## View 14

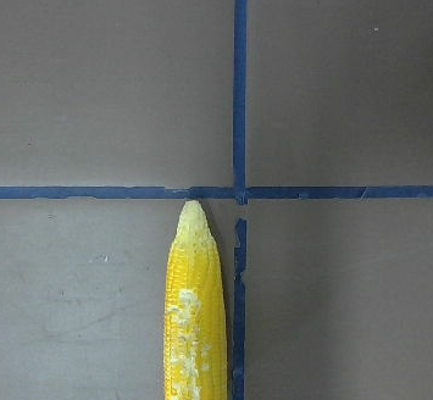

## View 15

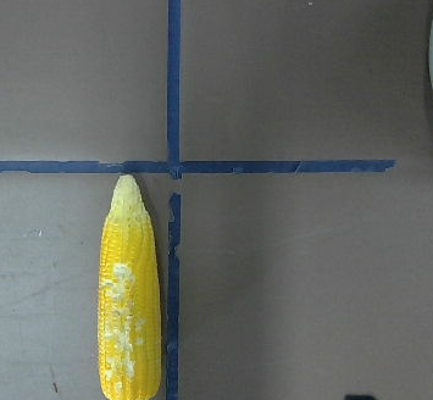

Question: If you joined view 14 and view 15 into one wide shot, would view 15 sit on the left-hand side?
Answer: no

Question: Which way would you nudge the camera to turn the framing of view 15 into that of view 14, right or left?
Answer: left

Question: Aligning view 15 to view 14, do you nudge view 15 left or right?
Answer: right

